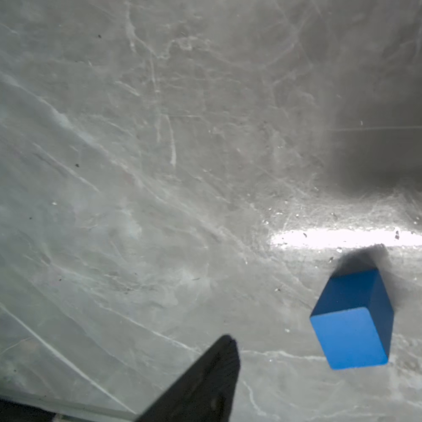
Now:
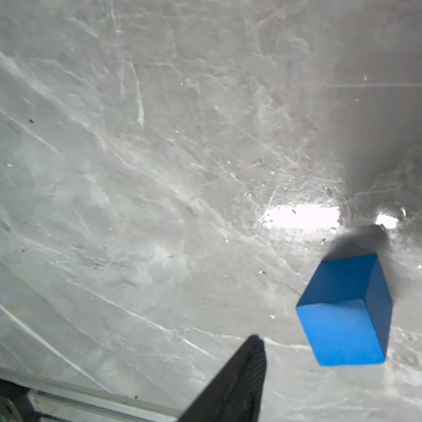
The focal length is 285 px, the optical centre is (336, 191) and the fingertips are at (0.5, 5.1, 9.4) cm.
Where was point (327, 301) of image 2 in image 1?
[336, 310]
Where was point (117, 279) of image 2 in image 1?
[146, 302]
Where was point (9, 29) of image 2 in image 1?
[64, 91]
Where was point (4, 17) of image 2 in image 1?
[60, 81]
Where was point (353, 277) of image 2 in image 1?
[358, 289]
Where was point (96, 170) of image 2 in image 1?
[132, 205]
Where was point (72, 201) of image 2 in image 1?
[109, 233]
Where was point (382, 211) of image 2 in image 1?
[380, 231]
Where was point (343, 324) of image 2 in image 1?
[351, 332]
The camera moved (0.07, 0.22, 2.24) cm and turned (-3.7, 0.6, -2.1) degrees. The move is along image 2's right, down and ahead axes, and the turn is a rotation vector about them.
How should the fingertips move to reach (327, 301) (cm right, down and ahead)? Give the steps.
In image 1: (336, 310)
Lens distortion: small, but non-square pixels can throw off triangulation
Depth by eye: about 10.9 cm
Right of the camera: about -0.4 cm
Down from the camera: about 3.9 cm
From the fingertips = (right, down, depth) - fingertips = (-0.4, 3.9, 10.9) - (0.5, 5.1, 9.4) = (-0.9, -1.2, 1.5) cm
Is that point where the fingertips would close? no
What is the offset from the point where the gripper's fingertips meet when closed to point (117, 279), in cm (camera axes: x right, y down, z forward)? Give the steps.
In image 1: (146, 302)
Lens distortion: small
Corrected for the turn = (146, 302) rotated by (3.7, -0.6, 2.1) degrees = (142, 275)
Disparity in x = 142 - 117 = 25 px
Pixels from centre = 142 - 336 = -194 px
Depth = (focal length * move right - pixels from centre * move ahead) / disparity = (285 * 0.07 - (-194) * 2.24) / 25 = (19.95 - (-434.56)) / 25 = 454.51 / 25 = 18.2 cm
Right of the camera: about -14.0 cm
Down from the camera: about 5.2 cm
From the fingertips = (right, down, depth) - fingertips = (-14.0, 5.2, 18.2) - (0.5, 5.1, 9.4) = (-14.5, 0.1, 8.8) cm
Is that point where the fingertips would close? no
